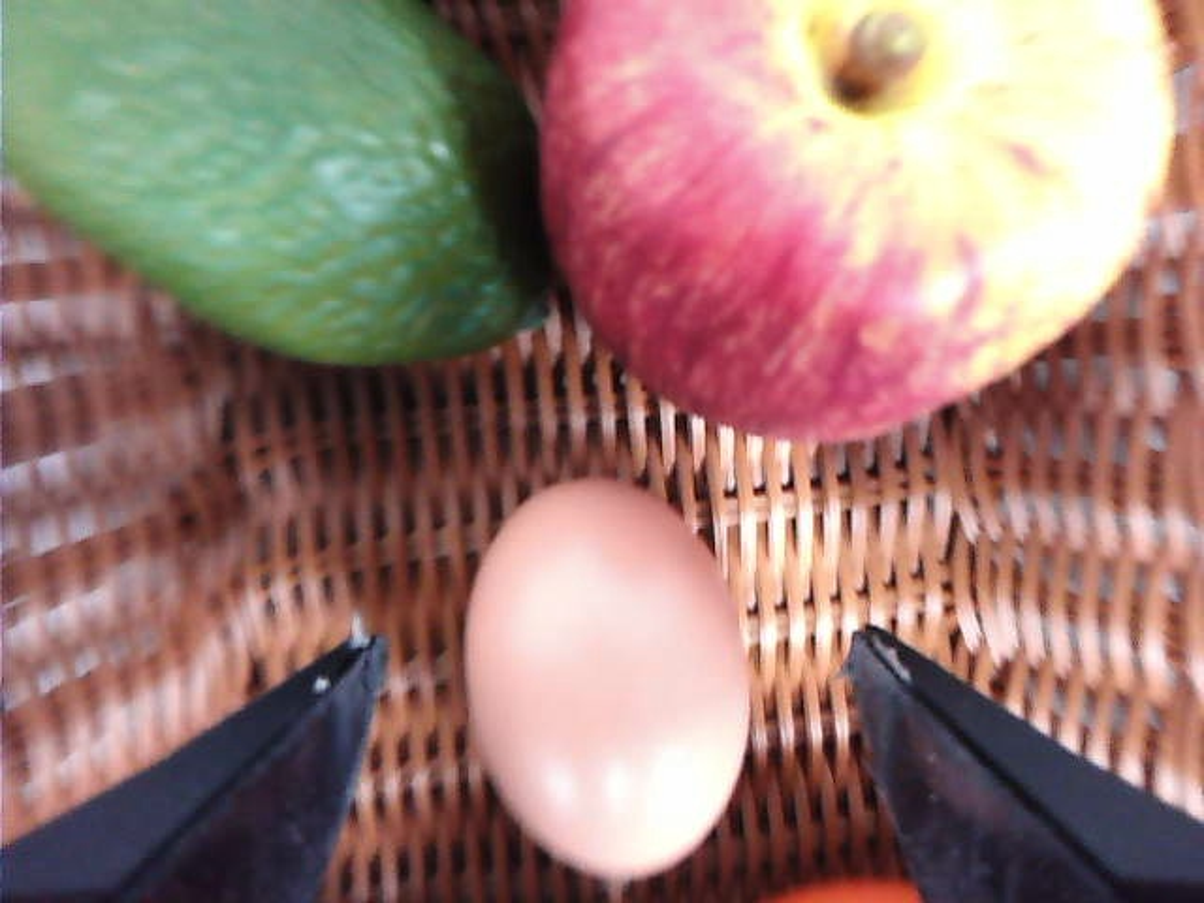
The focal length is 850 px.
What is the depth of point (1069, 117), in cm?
8.1
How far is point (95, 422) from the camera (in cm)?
12.9
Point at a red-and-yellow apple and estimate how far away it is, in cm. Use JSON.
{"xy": [856, 198], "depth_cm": 7.9}
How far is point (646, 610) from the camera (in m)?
0.12
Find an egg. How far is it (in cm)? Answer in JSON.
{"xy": [606, 674], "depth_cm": 11.7}
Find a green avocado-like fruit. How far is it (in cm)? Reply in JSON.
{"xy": [266, 179], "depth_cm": 9.5}
